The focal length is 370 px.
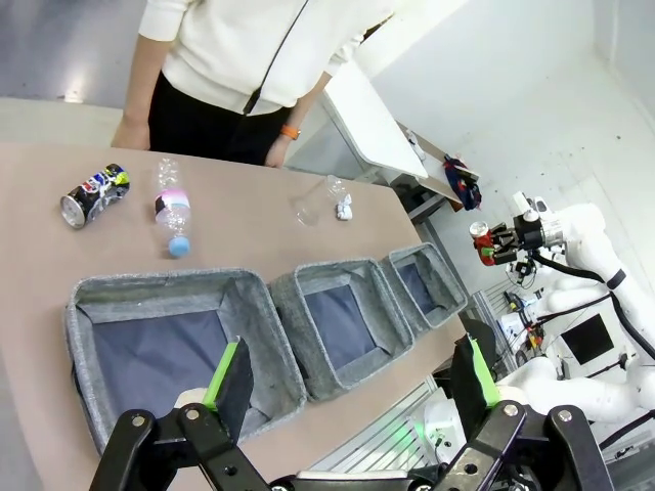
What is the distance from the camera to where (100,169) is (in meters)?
0.514

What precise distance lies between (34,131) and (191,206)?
1373 mm

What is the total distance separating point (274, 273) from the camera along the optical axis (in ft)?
2.272

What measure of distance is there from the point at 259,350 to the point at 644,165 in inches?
142.73

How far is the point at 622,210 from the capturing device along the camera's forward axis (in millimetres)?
2625

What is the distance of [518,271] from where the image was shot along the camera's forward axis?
1813 mm

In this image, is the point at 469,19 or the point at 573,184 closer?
the point at 469,19

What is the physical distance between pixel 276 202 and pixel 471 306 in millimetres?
1641

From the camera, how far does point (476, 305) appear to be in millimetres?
2020

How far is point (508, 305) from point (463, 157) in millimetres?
1981

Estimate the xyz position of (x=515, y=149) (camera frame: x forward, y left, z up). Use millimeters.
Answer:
(3297, -1823, 1003)

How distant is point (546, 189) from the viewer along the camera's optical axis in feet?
10.257

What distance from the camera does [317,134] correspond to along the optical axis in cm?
231.4

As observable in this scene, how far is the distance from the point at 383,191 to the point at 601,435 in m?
3.469

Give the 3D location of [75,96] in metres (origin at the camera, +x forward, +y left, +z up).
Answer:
(1.539, 1.384, 0.831)

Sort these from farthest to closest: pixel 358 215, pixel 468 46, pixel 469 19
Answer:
pixel 468 46, pixel 469 19, pixel 358 215

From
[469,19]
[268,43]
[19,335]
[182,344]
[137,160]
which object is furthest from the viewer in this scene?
[469,19]

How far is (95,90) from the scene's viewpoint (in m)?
1.632

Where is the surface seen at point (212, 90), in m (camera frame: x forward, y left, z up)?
(0.708, 0.253, 0.339)

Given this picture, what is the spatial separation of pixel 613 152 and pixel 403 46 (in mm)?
2223

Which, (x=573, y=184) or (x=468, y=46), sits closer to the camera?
(x=468, y=46)

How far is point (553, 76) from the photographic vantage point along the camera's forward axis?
2.945 m

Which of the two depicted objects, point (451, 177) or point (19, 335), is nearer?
point (19, 335)
